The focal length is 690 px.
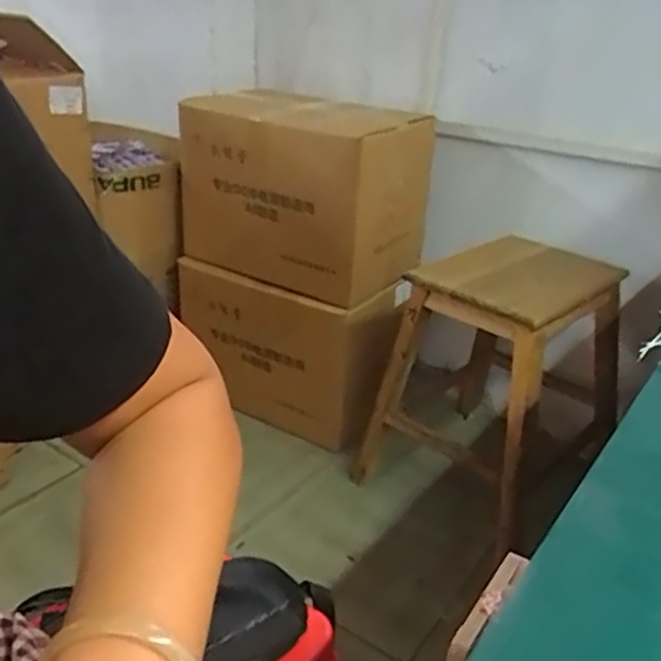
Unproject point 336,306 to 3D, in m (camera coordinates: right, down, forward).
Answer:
(0.012, -0.050, 1.421)

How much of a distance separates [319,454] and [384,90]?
842 millimetres

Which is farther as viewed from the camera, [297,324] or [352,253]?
[297,324]

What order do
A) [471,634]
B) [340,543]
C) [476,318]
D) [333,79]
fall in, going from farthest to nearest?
1. [333,79]
2. [340,543]
3. [476,318]
4. [471,634]

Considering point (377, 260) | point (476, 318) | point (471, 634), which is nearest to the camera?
point (471, 634)

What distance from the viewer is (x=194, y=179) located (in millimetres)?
1518

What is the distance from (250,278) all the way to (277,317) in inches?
4.13

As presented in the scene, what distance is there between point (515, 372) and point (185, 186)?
2.730 feet

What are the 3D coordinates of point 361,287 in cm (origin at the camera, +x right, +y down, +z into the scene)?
(6.4, -8.9, 144.8)

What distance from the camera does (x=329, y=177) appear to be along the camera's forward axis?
4.276 feet

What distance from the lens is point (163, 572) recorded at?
286 millimetres

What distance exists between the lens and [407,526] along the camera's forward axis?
52.16 inches

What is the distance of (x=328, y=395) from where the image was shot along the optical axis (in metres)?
1.523

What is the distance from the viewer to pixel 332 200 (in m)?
1.322

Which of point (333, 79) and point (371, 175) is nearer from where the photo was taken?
point (371, 175)

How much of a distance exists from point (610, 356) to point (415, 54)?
31.23 inches

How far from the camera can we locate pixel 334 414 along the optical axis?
4.987 ft

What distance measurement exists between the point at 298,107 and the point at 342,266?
313mm

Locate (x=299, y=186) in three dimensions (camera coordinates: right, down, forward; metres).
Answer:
(-0.060, -0.279, 1.347)

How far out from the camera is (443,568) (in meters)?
1.250

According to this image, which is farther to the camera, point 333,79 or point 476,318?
point 333,79

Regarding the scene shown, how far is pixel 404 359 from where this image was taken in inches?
52.11

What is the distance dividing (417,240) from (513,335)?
1.547 ft
